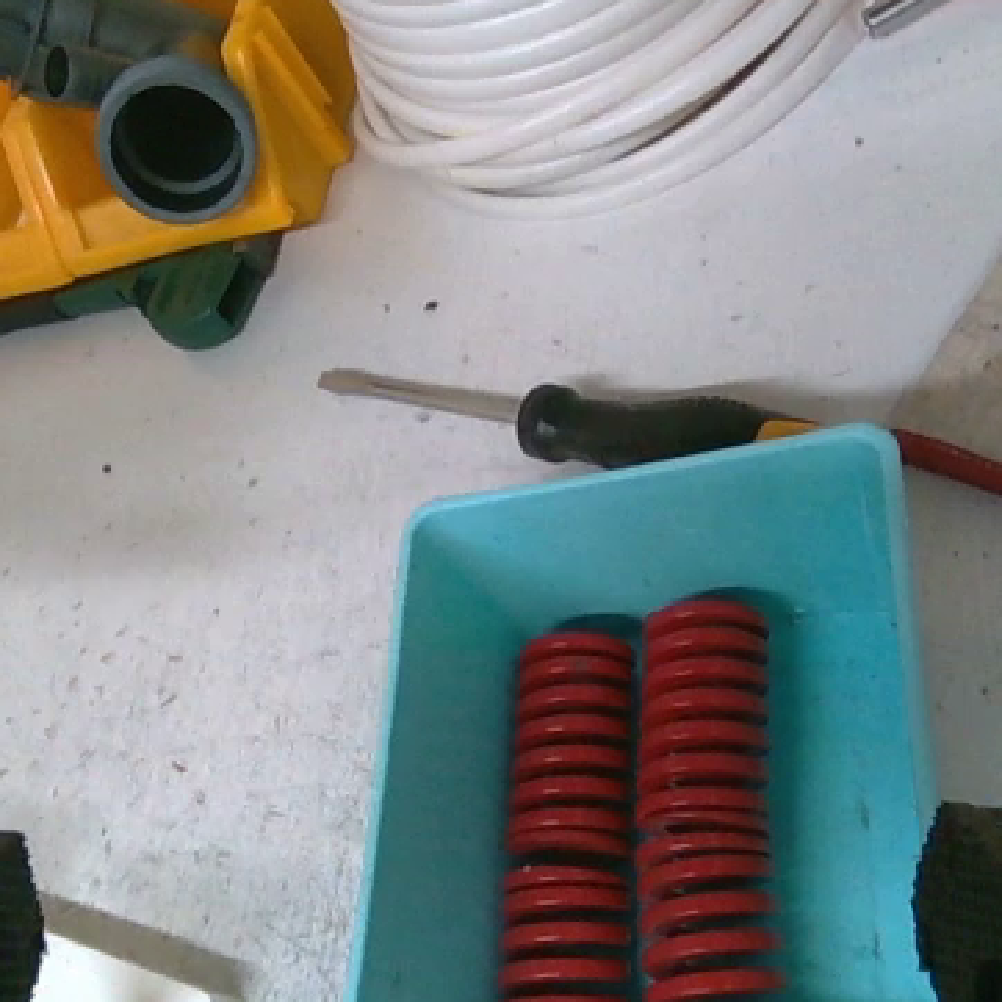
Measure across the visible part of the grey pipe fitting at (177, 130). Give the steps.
Actual size ≈ 5.8 cm
Edge pixels: (177, 56), (177, 222)
Size in pixels = 222 − 56 = 166 px
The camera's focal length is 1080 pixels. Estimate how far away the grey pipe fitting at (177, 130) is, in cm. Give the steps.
Depth = focal length × actual size ÷ size in pixels = 1080 × 5.8 ÷ 166 = 37.7 cm
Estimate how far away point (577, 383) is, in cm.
34.2
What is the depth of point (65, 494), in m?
0.440
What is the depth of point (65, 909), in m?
0.336
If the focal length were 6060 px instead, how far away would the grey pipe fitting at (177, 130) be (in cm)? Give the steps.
Depth = focal length × actual size ÷ size in pixels = 6060 × 5.8 ÷ 166 = 211.7 cm
